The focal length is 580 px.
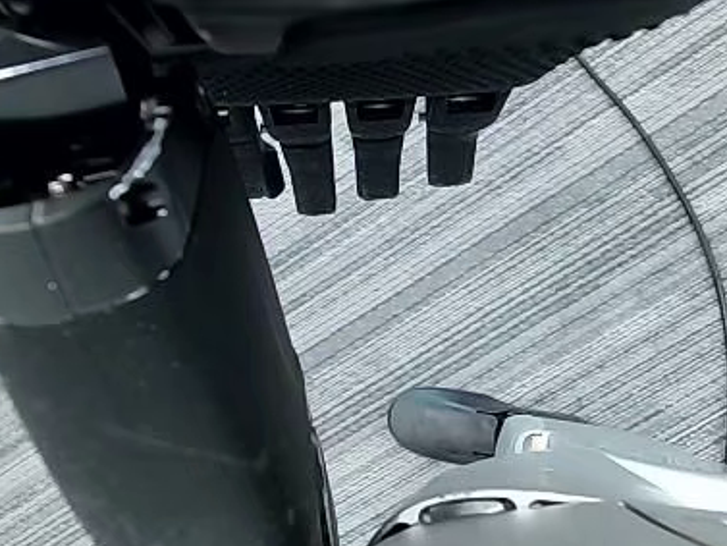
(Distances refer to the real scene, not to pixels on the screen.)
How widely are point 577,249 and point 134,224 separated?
0.574 metres

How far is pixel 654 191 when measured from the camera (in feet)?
1.897

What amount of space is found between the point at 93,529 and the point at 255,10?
68 mm

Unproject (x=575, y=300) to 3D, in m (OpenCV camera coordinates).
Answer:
(0.201, 0.025, 0.577)

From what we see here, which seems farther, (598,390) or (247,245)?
(598,390)

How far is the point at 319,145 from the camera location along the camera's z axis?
0.140m

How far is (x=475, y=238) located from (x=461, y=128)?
0.474 meters

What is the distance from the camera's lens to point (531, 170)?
1.955 ft

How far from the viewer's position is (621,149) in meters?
0.586

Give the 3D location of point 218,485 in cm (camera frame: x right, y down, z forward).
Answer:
(-1.8, 2.6, 7.2)

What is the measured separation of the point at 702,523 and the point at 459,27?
0.297ft

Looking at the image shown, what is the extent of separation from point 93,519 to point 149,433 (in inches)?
0.76

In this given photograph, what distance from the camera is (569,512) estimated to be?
10.7 centimetres

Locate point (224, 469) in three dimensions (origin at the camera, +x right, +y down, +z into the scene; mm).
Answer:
(-17, 24, 71)

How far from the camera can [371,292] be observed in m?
0.608

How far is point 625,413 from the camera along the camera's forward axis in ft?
1.852

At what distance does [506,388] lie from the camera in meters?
0.577

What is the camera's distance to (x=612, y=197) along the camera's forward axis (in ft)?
1.911

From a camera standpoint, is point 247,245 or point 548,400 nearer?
point 247,245

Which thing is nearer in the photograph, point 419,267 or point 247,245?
point 247,245

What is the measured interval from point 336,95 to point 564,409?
1.805 ft
